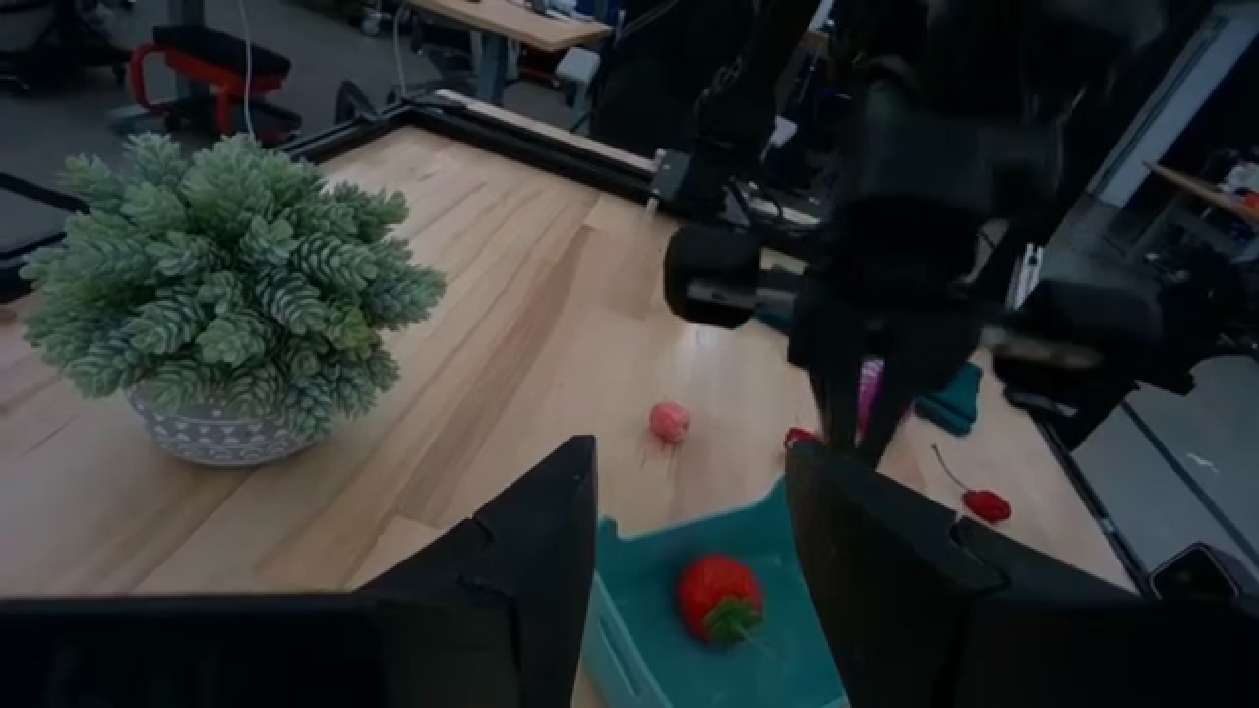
Query: From this vantage point, how far off is the large strawberry (m)?
Result: 0.29 metres.
Query: Is the width of the large strawberry above 0.02 metres? Answer yes or no.
Result: Yes.
